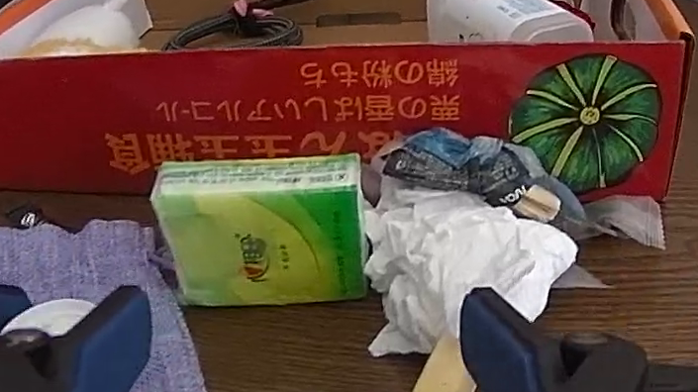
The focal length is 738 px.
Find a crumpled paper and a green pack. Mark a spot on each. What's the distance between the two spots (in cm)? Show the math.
Crumpled paper: pixel (465, 255), depth ~ 21.1 cm
Green pack: pixel (261, 236), depth ~ 23.3 cm
Difference in the image plane ~ 6.1 cm
Depth difference = 23.3 - 21.1 = 2.2 cm
Straight-line distance = sqrt(difference in the image plane**2 + depth difference**2) = sqrt(6.1**2 + 2.2**2) = 6.5 cm
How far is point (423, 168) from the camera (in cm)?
24.3
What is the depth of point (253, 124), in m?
0.292
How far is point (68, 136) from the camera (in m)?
0.316
